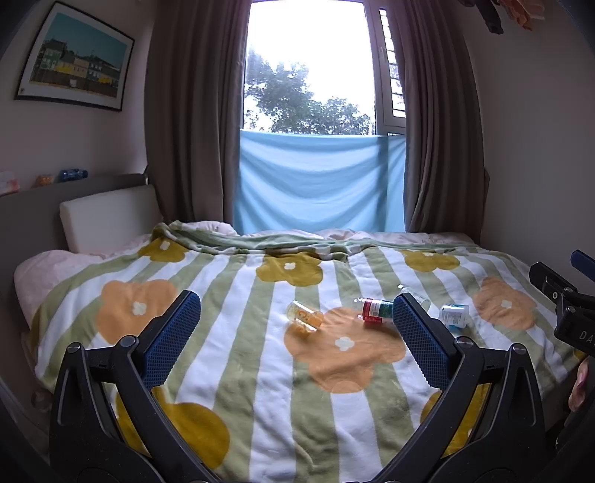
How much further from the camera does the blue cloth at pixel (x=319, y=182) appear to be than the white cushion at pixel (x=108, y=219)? About 23.7 inches
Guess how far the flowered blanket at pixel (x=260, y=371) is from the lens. About 15.2 inches
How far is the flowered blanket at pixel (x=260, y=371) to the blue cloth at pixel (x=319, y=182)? About 45.4 inches
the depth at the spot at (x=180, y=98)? About 40.9 inches
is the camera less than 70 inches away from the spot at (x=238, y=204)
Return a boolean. True
